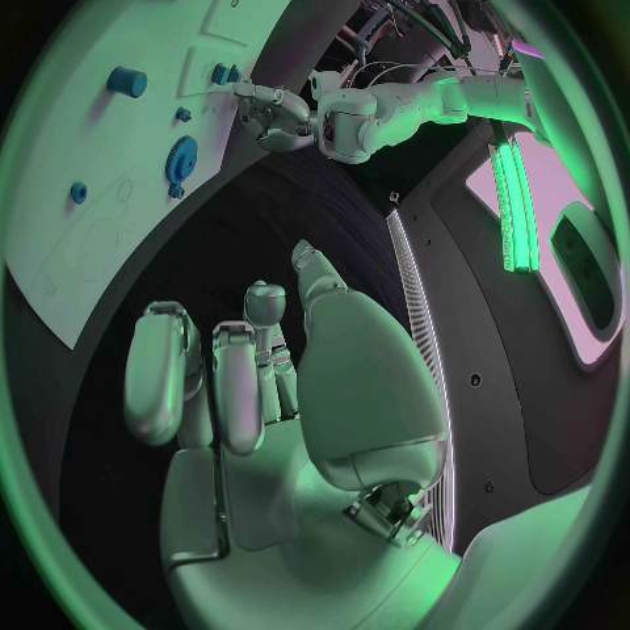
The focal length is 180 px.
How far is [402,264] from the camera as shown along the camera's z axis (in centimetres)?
218.3

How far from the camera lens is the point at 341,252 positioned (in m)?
1.403

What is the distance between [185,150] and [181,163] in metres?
0.016

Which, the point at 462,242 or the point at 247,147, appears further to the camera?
the point at 462,242

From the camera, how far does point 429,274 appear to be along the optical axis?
5.603 feet

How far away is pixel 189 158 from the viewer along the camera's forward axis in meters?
0.185

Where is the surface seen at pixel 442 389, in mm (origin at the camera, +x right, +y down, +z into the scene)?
(1095, 493, 1167)

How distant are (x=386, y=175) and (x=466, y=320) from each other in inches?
89.89

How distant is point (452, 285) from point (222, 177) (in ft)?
6.360

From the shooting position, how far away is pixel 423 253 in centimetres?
188.3

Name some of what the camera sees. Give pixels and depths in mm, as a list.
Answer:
- pale strip (420, 314): 1663 mm

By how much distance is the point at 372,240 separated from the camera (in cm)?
195.7

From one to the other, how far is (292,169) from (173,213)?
4.865ft

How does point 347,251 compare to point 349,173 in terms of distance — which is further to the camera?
point 349,173

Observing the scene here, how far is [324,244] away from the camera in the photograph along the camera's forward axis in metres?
1.284

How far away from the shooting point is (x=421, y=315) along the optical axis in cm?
163.8

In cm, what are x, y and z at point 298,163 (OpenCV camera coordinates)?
(-12.1, -124.8, 156.2)

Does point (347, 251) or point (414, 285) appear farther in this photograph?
point (414, 285)
